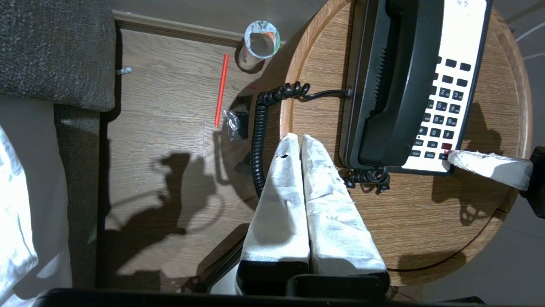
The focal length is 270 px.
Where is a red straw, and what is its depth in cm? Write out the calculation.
Location: (226, 56)
Opposite edges: (216, 126), (227, 53)
Span in the image = sqrt((227 - 216)**2 + (126 - 53)**2) = 74 px
Physical span ~ 24.2 cm
Distance from the camera = focal length * physical span / span in the image = 270 * 24.2 / 74 = 88.3 cm
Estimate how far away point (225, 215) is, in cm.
89.9
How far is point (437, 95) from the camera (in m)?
0.301
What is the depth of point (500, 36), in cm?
37.5
